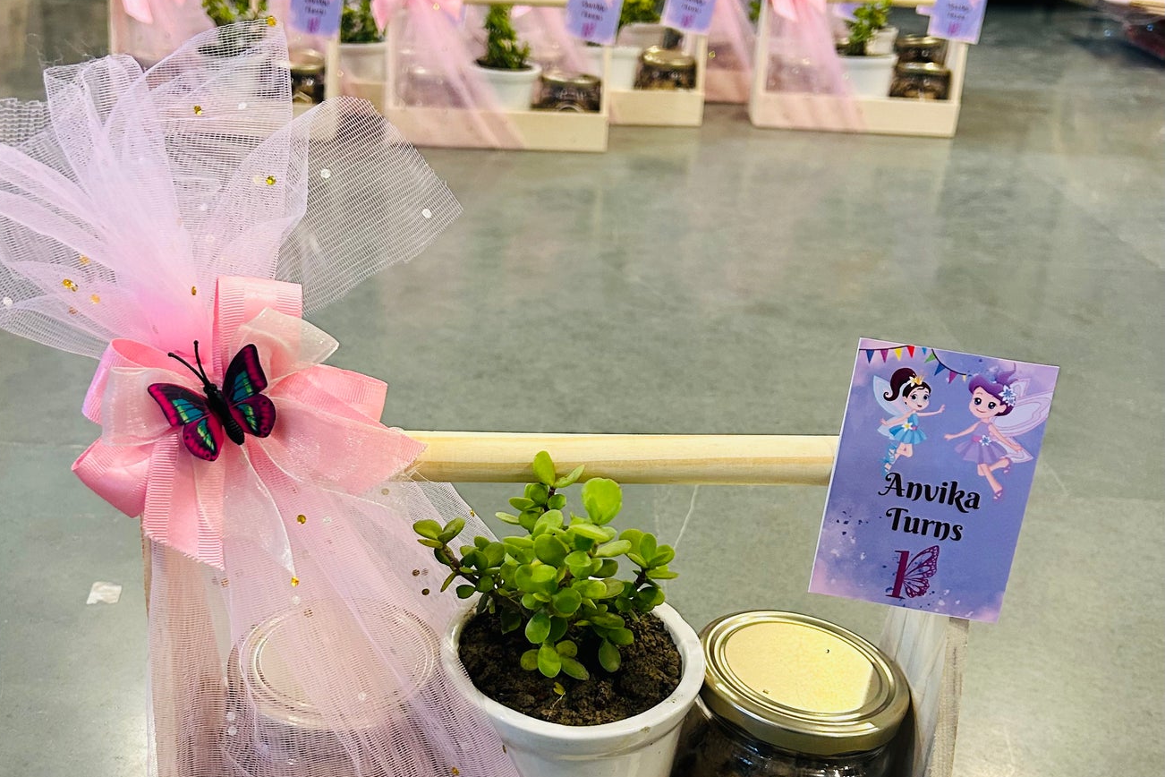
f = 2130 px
[request] What depth does the camera see the pink ribbon bow at pixel (252, 468) at (inches)? Tell me briefly.
[reply] It's about 27 in away.
[request] dist the white ceramic pot at pixel (597, 754) to the pink ribbon bow at pixel (252, 468) (inches)? Tell me briefly.
[reply] Estimated: 6 in.
[request] Camera-to-pixel (409, 642) range (inches)? Tell me briefly.
[reply] It's 29 in away.
[request] Estimate depth: the white ceramic pot at pixel (597, 754). (in inches) Tell me briefly.
[reply] 28 in or so.
[request] is pixel (419, 748) further away than 70 in from cam
(Y/N)
[reply] N
[request] Compute the depth of the purple fairy card at pixel (931, 480) in camera coordinates. (in inches) Tell me briefly.
[reply] Estimated at 28 in.
[request] What's the distance to pixel (909, 543) from the camera position (inches)? Tell me briefly.
[reply] About 28 in from the camera.
